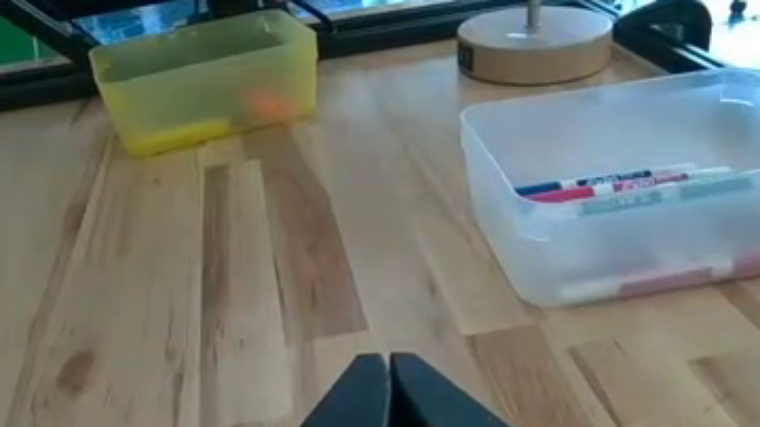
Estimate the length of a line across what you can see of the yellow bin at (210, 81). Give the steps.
Physical span ≈ 17.5 cm
Edges: (107, 104), (315, 58)
Apparent span = √((315 − 107)² + (104 − 58)²) = 213 px
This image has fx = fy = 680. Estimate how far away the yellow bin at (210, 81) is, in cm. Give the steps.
Depth = focal length × physical span ÷ apparent span = 680 × 17.5 ÷ 213 = 55.9 cm
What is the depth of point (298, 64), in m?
0.57
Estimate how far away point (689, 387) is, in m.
0.30
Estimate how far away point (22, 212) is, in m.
0.51
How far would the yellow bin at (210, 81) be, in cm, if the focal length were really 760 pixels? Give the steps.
Depth = focal length × physical span ÷ apparent span = 760 × 17.5 ÷ 213 = 62.4 cm
